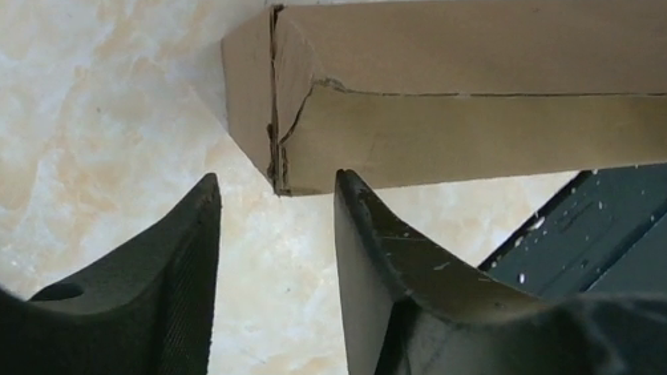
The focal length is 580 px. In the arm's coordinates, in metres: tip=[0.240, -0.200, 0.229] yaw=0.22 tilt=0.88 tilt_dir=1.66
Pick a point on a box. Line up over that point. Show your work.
Box: pixel (464, 89)
Spot straight below the gripper: (263, 171)
Error right in the picture ≈ 0.044 m
Error up in the picture ≈ 0.024 m
Picture right, in the arm's axes = (cos(yaw), sin(yaw)) = (cos(0.22), sin(0.22)) = (0.976, 0.218)
Picture up, in the arm's axes = (-sin(yaw), cos(yaw)) = (-0.218, 0.976)
Move = error right × picture right + error up × picture up = 0.044 × (0.976, 0.218) + 0.024 × (-0.218, 0.976) = (0.038, 0.033) m
Goal = tip + move = (0.240, -0.200) + (0.038, 0.033) = (0.278, -0.167) m
Length of the move = √(0.038² + 0.033²) = 0.050 m
Already lined up (within 0.02 m)? 0.050 ≥ 0.02, so no
